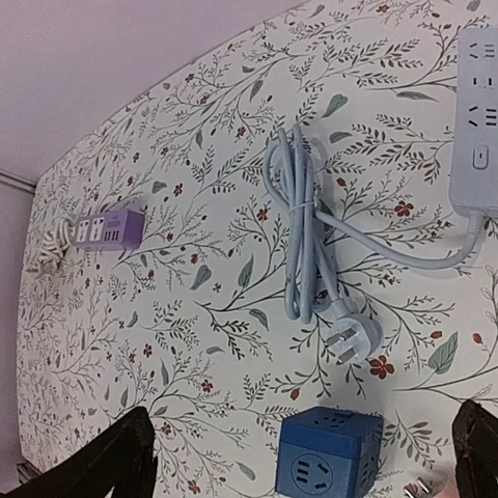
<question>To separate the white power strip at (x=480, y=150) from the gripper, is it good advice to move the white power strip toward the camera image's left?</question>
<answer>No</answer>
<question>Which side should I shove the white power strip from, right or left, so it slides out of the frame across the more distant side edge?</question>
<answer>Right</answer>
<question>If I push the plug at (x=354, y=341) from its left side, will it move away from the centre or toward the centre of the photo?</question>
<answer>Away from the centre</answer>
